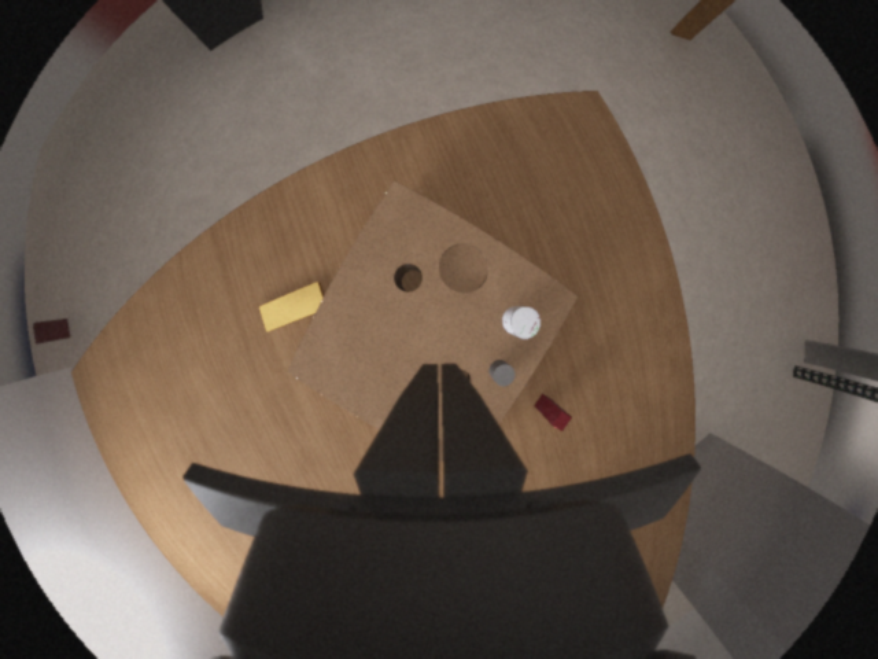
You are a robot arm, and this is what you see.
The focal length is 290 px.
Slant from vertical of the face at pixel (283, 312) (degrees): 90°
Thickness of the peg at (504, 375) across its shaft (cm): 1.6 cm
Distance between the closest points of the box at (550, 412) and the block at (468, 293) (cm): 4.4 cm
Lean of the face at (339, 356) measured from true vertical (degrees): 90°
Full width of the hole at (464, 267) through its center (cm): 3.6 cm
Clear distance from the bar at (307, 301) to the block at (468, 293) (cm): 0.8 cm
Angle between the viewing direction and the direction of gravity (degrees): 6°
